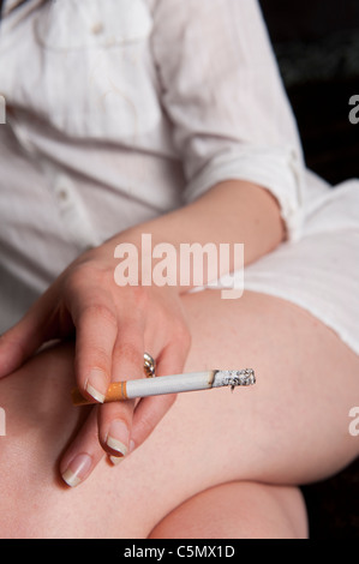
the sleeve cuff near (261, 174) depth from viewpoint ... 56 cm
